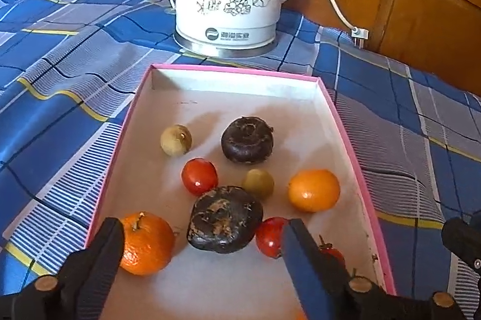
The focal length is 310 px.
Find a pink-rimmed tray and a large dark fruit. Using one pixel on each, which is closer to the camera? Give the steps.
Pink-rimmed tray: at (312, 144), depth: about 27.7 cm
Large dark fruit: at (224, 219), depth: about 18.4 cm
Comparison: 18.4 < 27.7
Closer to the camera: large dark fruit
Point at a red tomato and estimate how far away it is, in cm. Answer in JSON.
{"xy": [271, 236], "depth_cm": 18.1}
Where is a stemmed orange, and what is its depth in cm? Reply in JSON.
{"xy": [147, 243], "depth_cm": 16.3}
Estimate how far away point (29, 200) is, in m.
0.217
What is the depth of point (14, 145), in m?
0.231
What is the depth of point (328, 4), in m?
0.480
